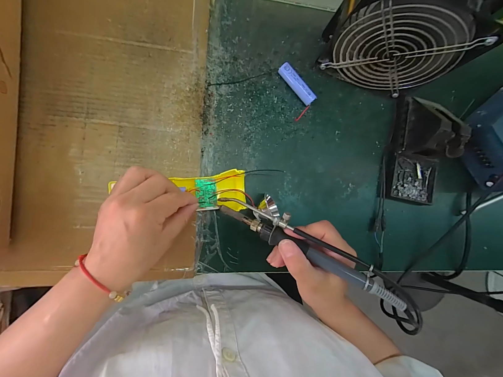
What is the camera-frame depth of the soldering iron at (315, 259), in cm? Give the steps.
Opposite edges: (221, 198), (422, 327)
True span across the line of sight ≈ 25.1 cm
Span in pixels = √((422 - 221)² + (327 - 198)²) = 239 px
Focal length ≈ 230 px
Depth = focal length × true span / span in pixels = 230 × 25.1 / 239 = 24.2 cm
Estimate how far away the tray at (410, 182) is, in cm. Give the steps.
Opposite edges: (417, 158), (410, 202)
True span across the line of sight ≈ 6.9 cm
Span in pixels = √((417 - 410)² + (202 - 158)²) = 45 px
Depth = focal length × true span / span in pixels = 230 × 6.9 / 45 = 35.3 cm
